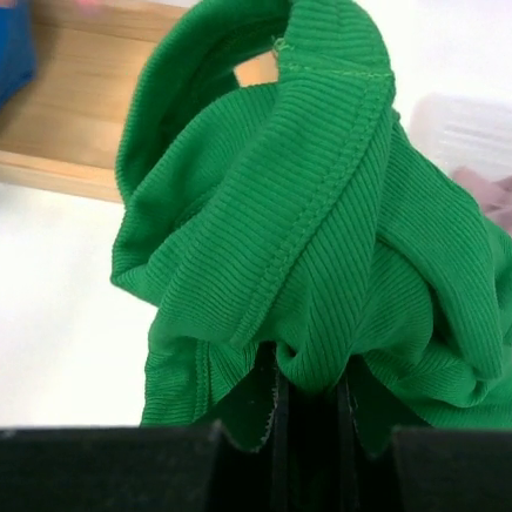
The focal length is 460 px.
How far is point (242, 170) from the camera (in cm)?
10.1
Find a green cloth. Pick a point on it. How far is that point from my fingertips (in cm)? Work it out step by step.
Where the fingertips would meet: at (315, 347), depth ≈ 14.9 cm
Green cloth: at (288, 222), depth ≈ 9.8 cm
Ahead = object depth − fingertip depth = 9.8 − 14.9 = -5.1 cm
Right of the fingertips ≈ -0.5 cm
Down from the fingertips ≈ -3.3 cm
Distance = √(ahead² + right² + down²) = √((-5.1)² + (-0.5)² + (-3.3)²) = 6.1 cm
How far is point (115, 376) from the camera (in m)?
0.468
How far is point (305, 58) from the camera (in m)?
0.097
